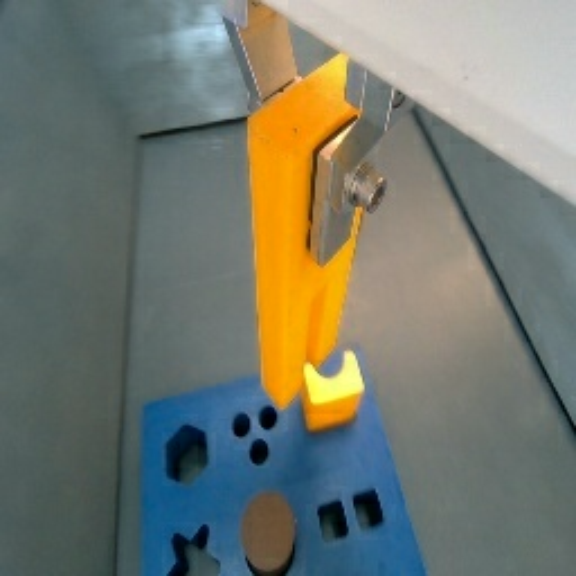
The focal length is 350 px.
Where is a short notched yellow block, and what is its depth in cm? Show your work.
Pixel: (329, 403)
Edges: (305, 396), (363, 385)
Span in pixels = sqrt((363 - 305)^2 + (396 - 385)^2) = 59 px
Real span ≈ 5.0 cm
Distance from the camera = focal length * real span / span in pixels = 350 * 5.0 / 59 = 29.7 cm
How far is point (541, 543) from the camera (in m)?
0.339
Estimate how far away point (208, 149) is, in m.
0.599
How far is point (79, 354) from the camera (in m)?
0.380
